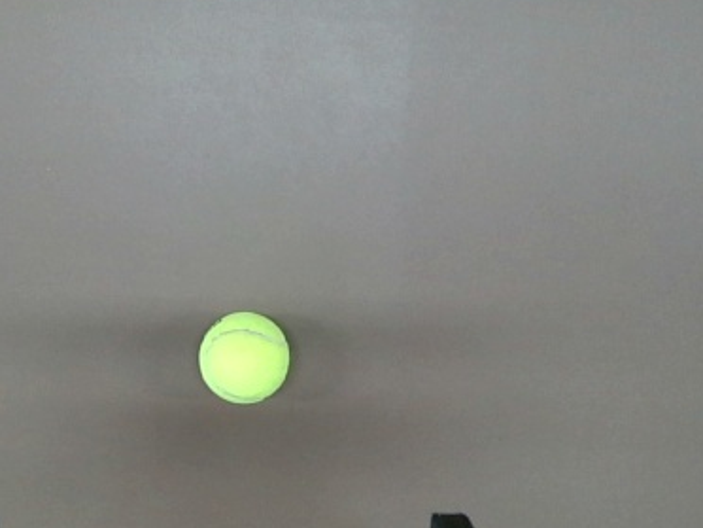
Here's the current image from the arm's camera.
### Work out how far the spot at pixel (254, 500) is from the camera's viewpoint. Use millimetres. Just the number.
579

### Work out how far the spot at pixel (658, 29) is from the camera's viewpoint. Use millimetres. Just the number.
554

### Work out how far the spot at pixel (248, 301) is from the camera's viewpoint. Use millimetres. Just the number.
553

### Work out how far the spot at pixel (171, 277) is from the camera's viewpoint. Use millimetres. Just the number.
544

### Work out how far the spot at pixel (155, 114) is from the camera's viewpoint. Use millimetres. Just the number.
524

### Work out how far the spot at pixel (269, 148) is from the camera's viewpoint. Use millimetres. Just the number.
537

